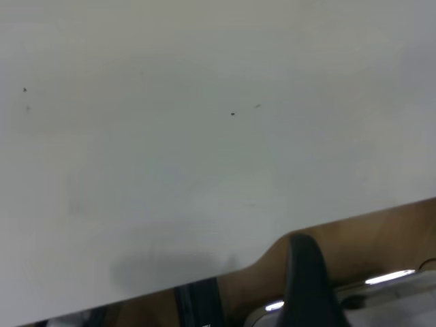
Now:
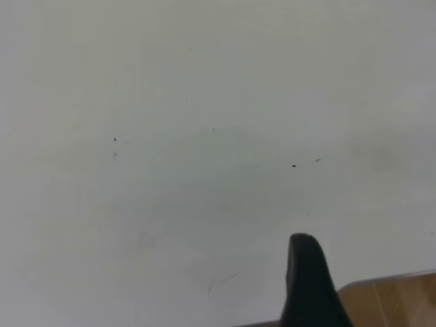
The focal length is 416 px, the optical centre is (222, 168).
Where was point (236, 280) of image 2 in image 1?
[177, 241]
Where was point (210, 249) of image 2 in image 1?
[148, 212]
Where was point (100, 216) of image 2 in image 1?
[21, 184]
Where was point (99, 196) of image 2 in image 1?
[16, 160]
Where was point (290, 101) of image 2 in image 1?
[226, 35]
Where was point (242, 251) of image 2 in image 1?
[181, 211]
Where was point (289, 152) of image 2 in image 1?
[226, 98]
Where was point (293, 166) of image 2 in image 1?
[232, 114]
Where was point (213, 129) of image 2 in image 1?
[141, 73]
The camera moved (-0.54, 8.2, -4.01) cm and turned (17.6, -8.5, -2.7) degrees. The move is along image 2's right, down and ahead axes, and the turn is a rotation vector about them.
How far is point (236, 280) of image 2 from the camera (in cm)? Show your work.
In image 1: (177, 241)
Lens distortion: small
Corrected for the turn = (177, 241) rotated by (-17.6, 8.5, 2.7) degrees = (231, 383)
Disparity in y = 383 − 280 = 103 px
Pixels from centre = 383 − 168 = 215 px
Depth = (focal length × move down − pixels from centre × move ahead) / disparity = (416 × 8.2 − 215 × (-4.01)) / 103 = (3411.2 − (-862.15)) / 103 = 4273.35 / 103 = 41.5 cm
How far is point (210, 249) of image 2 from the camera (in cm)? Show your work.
In image 1: (148, 212)
Lens distortion: small
Corrected for the turn = (148, 212) rotated by (-17.6, 8.5, 2.7) degrees = (202, 346)
Disparity in y = 346 − 249 = 97 px
Pixels from centre = 346 − 168 = 178 px
Depth = (focal length × move down − pixels from centre × move ahead) / disparity = (416 × 8.2 − 178 × (-4.01)) / 97 = (3411.2 − (-713.78)) / 97 = 4124.98 / 97 = 42.5 cm
